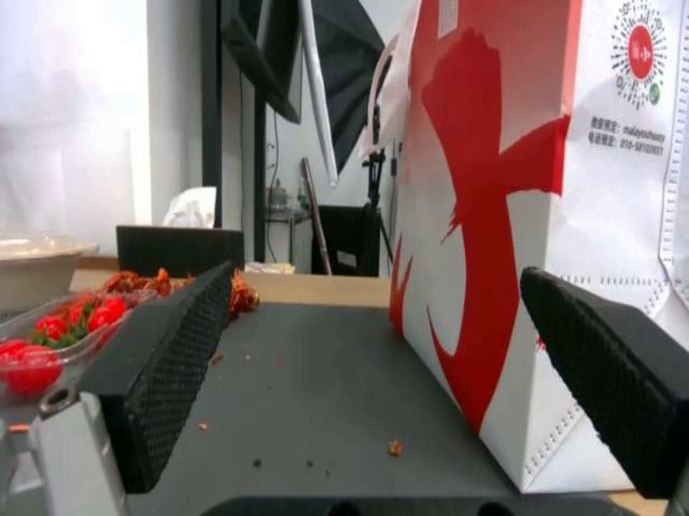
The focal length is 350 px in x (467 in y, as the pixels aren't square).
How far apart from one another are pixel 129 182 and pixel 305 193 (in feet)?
6.906

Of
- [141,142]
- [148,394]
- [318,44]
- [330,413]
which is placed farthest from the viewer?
[318,44]

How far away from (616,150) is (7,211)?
1105 mm

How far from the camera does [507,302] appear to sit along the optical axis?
0.671 feet

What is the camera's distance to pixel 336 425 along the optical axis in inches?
10.56

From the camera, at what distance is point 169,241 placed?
69.9 centimetres

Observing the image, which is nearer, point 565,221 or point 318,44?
point 565,221

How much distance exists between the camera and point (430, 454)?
238 mm

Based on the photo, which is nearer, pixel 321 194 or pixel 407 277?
pixel 407 277

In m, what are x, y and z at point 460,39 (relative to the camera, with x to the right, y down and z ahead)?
(0.082, -0.120, 0.250)

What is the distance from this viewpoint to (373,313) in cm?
53.3

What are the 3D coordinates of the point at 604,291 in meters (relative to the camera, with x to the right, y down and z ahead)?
(0.137, 0.013, 0.184)

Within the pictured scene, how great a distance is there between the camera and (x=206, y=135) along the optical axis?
2.989 feet

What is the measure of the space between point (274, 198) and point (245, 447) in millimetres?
1845

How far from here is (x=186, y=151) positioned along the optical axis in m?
0.940

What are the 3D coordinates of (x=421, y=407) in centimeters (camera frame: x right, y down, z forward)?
(6.3, 9.3, 29.4)

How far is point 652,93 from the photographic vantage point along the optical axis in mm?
178

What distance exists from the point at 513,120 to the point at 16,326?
0.456 metres

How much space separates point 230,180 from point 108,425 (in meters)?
1.124

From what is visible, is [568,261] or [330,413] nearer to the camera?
[568,261]

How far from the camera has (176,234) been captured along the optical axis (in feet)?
2.285

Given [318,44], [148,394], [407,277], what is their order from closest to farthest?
[148,394] < [407,277] < [318,44]

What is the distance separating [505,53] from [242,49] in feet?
2.772
